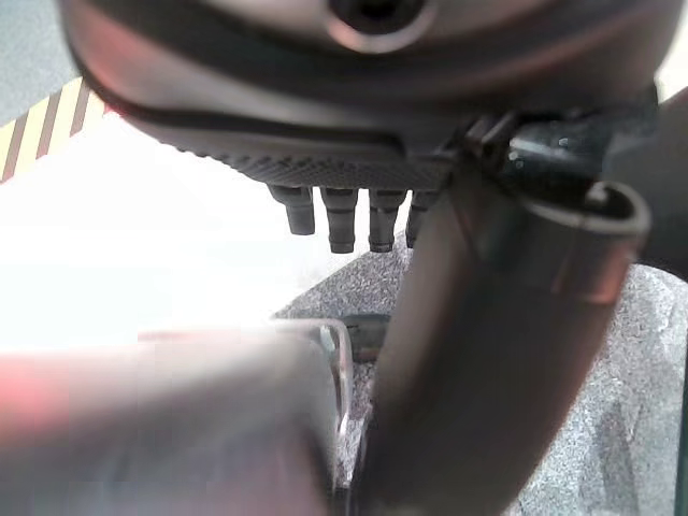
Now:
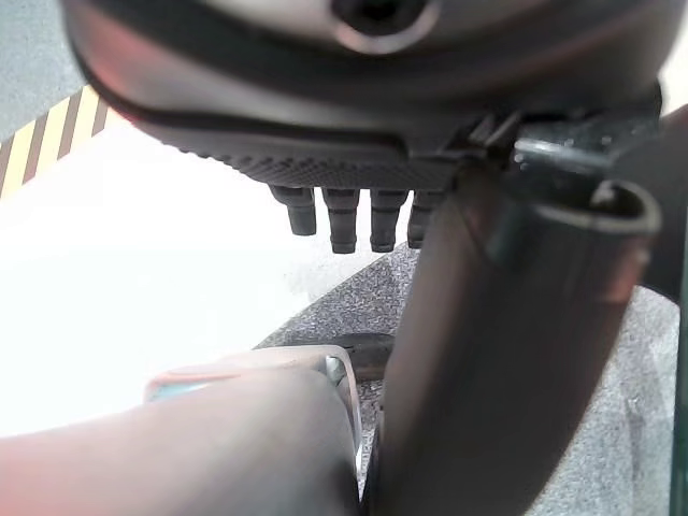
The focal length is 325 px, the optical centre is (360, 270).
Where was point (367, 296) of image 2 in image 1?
[372, 277]
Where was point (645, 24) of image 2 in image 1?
on the gripper
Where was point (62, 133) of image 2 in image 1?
[75, 108]
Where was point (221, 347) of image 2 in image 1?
[227, 324]
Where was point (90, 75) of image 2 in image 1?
on the gripper
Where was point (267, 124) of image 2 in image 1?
on the gripper
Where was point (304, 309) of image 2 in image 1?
[310, 289]
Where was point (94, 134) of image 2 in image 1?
[105, 110]
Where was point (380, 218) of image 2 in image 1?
on the gripper
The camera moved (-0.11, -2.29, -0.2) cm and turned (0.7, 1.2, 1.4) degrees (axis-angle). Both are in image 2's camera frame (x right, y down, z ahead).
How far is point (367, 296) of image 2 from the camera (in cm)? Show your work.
Same point in image 1: (372, 277)
Lens distortion: small
With the camera's turn undone = (372, 277) rotated by (-0.7, -1.2, -1.4) degrees = (365, 281)
Shift in y = 281 - 296 = -15 px
Pixels from centre = 281 - 270 = 11 px
Depth = (focal length * move down - pixels from centre * move ahead) / shift = (325 * (-2.29) - 11 * (-0.2)) / (-15) = (-744.25 - (-2.2)) / (-15) = -742.05 / (-15) = 49.5 cm
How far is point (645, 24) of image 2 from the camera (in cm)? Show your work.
Same point in image 1: it moves with the camera, so can't triangulate
Depth ~ 4.7 cm
